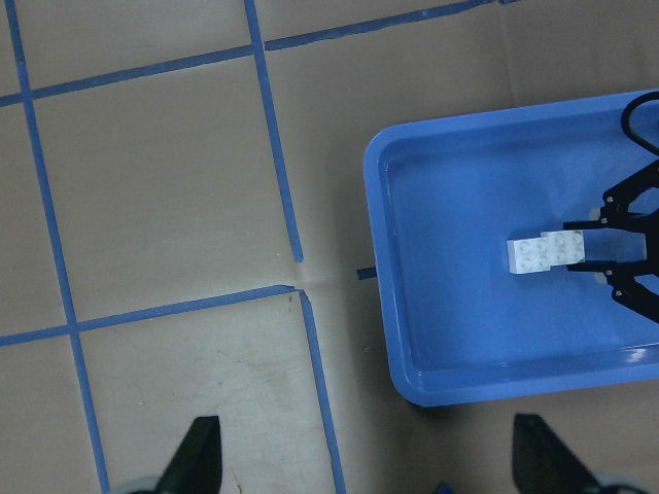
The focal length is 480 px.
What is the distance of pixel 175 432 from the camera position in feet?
1.60

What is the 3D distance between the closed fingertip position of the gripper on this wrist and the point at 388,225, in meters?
0.31

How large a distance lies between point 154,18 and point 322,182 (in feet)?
0.77

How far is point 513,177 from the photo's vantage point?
46.8 cm

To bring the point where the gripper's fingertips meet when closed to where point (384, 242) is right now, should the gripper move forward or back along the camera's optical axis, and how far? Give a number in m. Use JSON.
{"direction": "forward", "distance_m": 0.284}

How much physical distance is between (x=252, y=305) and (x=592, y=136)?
0.37 metres

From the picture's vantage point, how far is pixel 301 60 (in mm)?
473

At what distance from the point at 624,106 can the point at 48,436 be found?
0.65m

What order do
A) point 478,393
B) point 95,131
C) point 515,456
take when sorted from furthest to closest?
1. point 95,131
2. point 478,393
3. point 515,456

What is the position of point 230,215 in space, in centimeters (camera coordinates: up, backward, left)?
(3.4, -48.0, 10.2)

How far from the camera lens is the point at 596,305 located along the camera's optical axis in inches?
18.52

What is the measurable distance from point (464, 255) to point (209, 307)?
26.1 cm

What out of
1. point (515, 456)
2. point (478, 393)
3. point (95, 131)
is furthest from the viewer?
point (95, 131)

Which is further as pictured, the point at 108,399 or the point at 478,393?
the point at 108,399

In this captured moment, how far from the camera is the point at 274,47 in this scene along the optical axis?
473 millimetres

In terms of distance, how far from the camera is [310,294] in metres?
0.48

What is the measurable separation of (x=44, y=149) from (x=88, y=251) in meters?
0.11

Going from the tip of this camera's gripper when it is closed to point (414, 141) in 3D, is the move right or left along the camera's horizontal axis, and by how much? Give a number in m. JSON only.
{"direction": "right", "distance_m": 0.065}

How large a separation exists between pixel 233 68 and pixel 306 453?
394mm

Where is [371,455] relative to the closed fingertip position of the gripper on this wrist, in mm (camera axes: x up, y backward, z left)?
(-151, -323, -27)

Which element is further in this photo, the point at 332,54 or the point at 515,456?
the point at 332,54

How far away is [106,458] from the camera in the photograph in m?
0.49

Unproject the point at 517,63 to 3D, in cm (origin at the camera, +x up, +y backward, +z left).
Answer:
(18.2, -46.6, -18.1)

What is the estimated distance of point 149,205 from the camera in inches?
18.97

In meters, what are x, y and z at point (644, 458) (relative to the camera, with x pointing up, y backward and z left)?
(-0.209, -0.474, -0.312)

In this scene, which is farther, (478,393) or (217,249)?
(217,249)

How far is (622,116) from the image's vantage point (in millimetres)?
448
